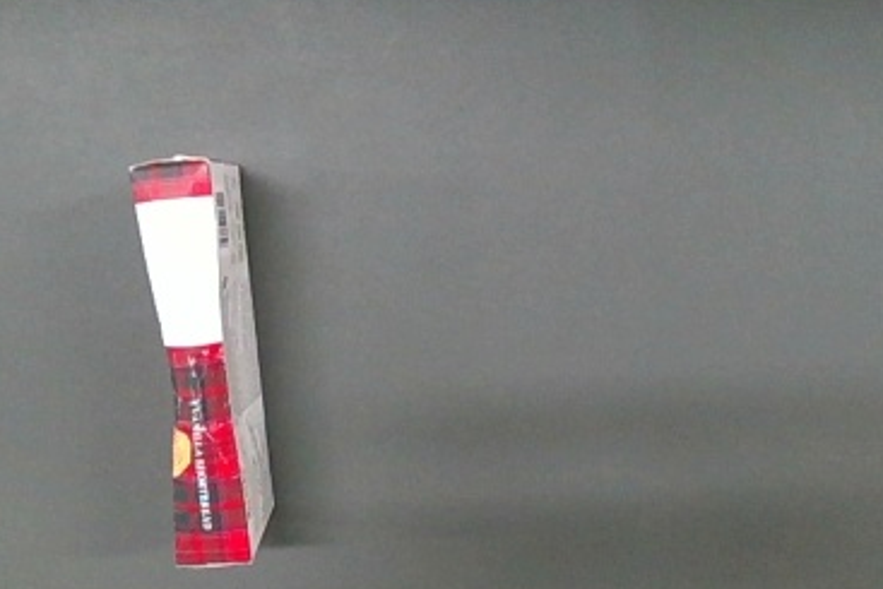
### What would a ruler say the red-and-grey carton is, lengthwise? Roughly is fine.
210 millimeters.

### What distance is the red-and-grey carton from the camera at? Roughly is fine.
470 millimeters.

